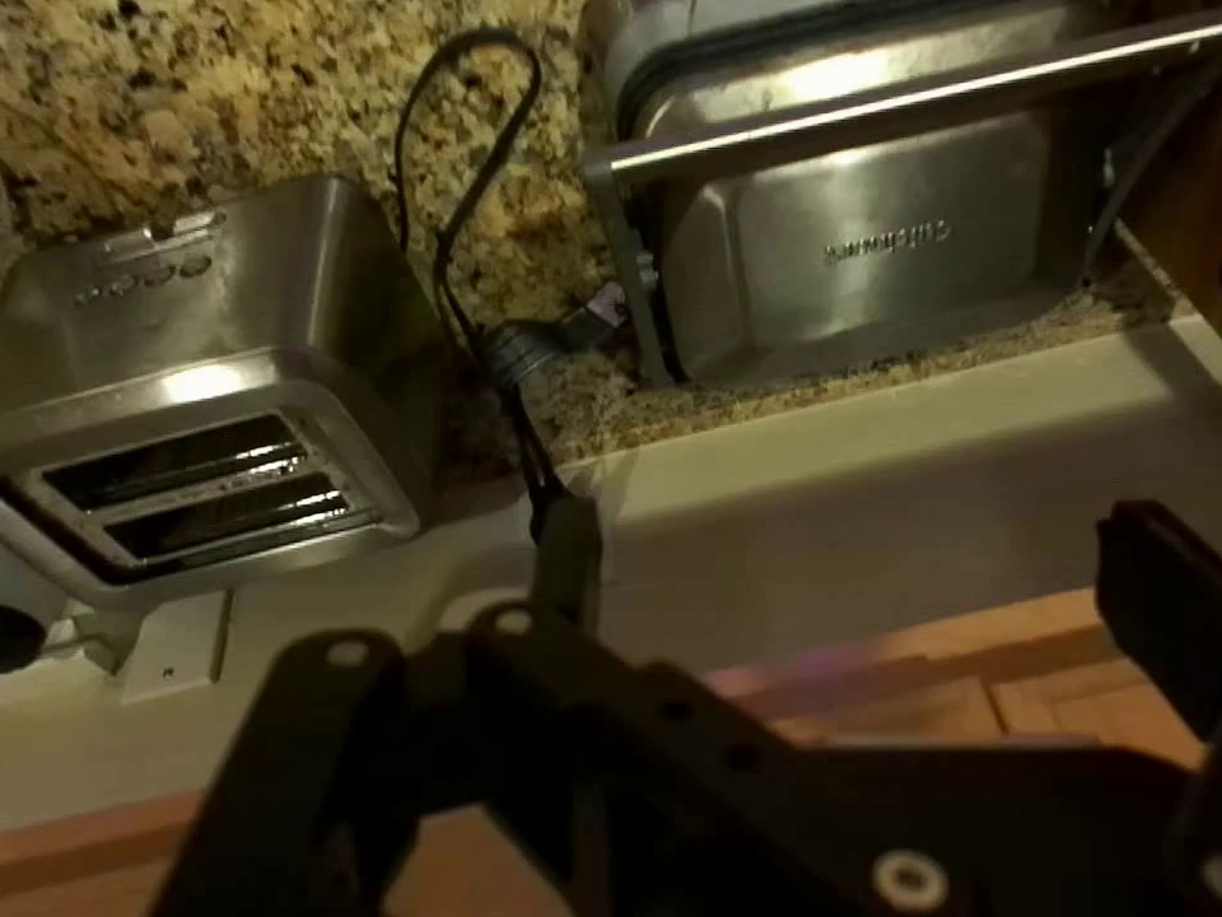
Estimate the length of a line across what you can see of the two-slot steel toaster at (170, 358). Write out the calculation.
Real span ≈ 24.1 cm
Edge pixels: (133, 232), (237, 583)
Span in pixels = √((237 − 133)² + (583 − 232)²) = 366 px
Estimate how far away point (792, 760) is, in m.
0.085
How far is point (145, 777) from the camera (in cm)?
62.6
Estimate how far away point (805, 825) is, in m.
0.074
